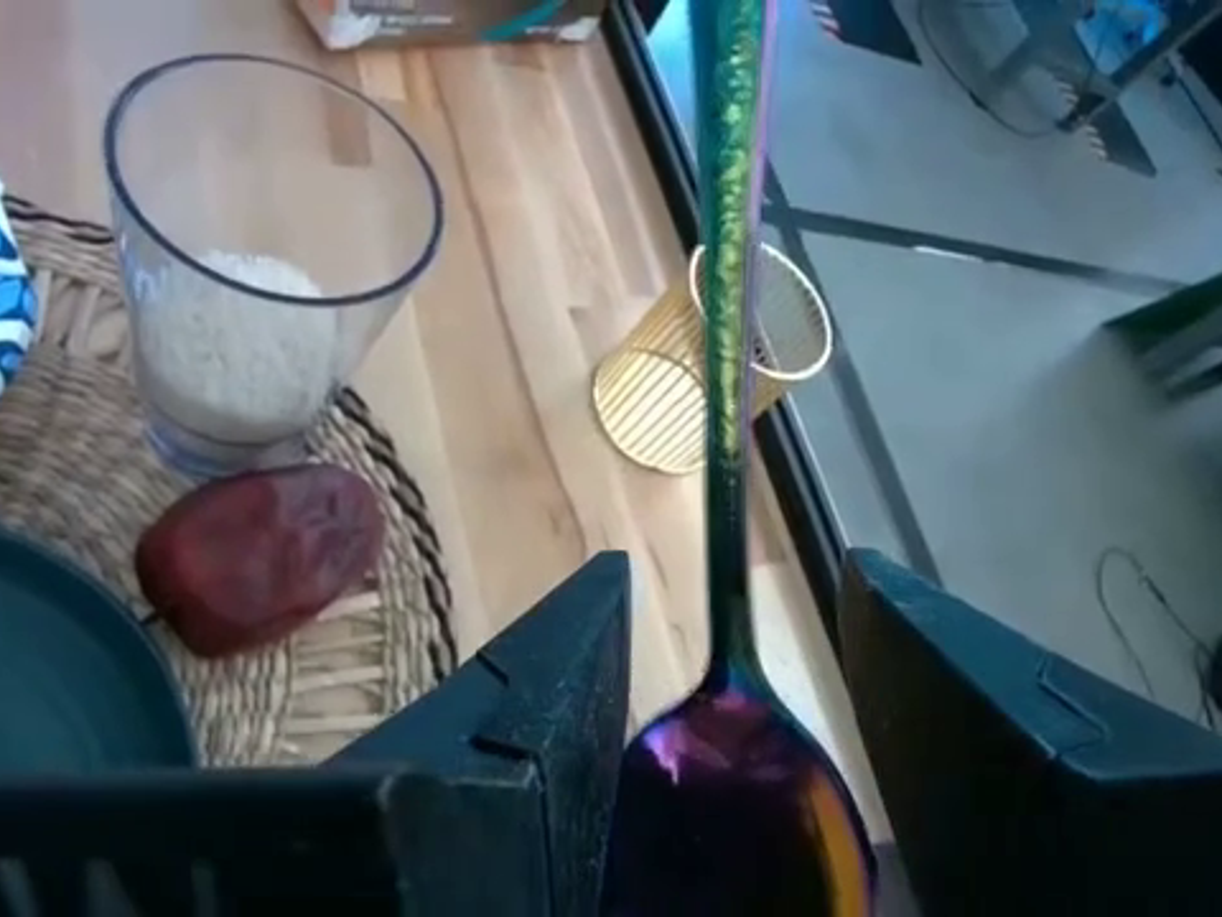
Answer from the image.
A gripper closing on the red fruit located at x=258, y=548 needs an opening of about 0.052 m.
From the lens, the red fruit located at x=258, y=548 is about 0.265 m away.
